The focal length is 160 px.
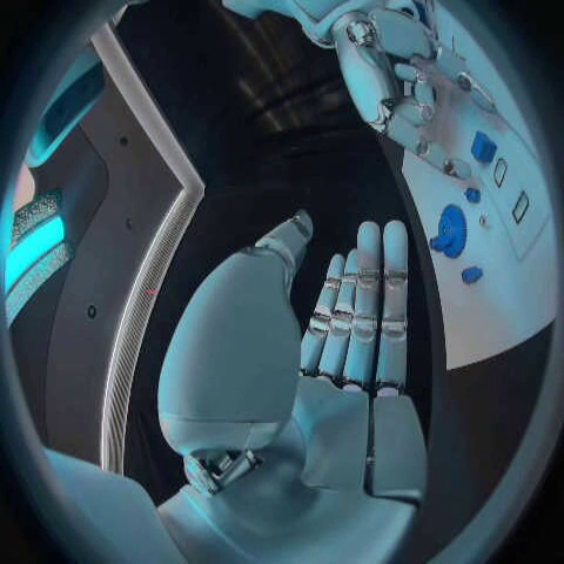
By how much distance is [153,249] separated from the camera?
0.983 m

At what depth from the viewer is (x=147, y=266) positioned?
94.1 centimetres

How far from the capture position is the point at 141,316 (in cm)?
87.9
